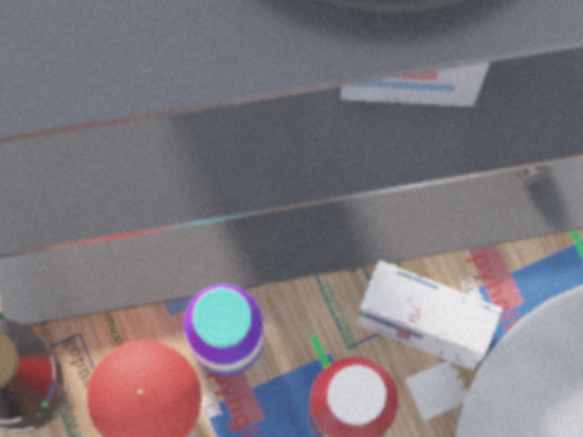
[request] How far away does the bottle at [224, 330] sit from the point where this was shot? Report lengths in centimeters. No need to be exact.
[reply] The depth is 120 centimeters.
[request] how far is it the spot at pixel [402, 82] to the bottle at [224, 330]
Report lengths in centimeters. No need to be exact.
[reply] Best guess: 23 centimeters.
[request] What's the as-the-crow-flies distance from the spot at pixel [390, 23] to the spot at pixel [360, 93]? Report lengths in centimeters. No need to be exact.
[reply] ~23 centimeters
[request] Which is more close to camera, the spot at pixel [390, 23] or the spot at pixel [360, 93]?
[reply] Looks like the spot at pixel [390, 23].
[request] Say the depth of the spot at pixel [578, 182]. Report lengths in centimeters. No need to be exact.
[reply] Close to 131 centimeters.
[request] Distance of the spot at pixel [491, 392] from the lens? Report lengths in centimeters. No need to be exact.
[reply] About 128 centimeters from the camera.
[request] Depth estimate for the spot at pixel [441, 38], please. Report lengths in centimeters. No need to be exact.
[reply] Around 82 centimeters.
